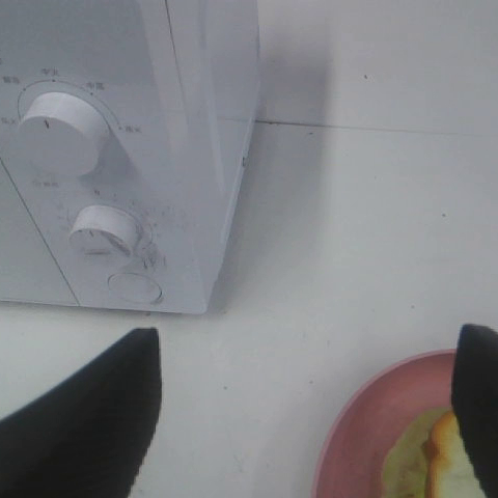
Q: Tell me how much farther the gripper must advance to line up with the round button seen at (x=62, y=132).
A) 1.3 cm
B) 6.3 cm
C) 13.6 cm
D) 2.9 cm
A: C
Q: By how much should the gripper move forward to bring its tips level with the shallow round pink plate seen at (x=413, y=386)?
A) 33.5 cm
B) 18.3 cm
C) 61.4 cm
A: B
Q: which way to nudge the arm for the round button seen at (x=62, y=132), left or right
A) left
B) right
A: A
